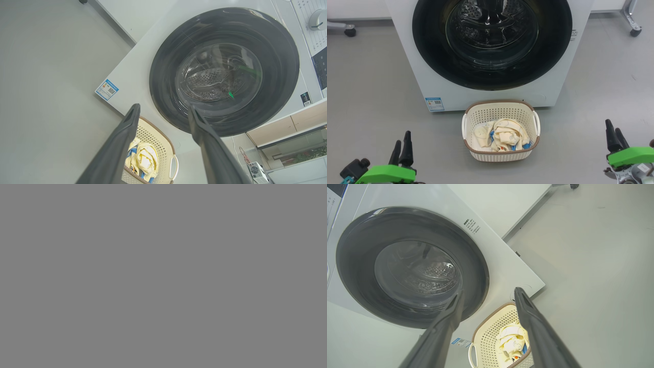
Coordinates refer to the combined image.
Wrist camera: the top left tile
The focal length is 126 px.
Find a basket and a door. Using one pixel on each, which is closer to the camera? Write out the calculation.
Basket: at (166, 143), depth ≈ 59.4 cm
Door: at (281, 61), depth ≈ 36.5 cm
Depths: 36.5 < 59.4
Closer: door
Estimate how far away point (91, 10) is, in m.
0.957
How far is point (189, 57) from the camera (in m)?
0.423
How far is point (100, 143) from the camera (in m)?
0.483
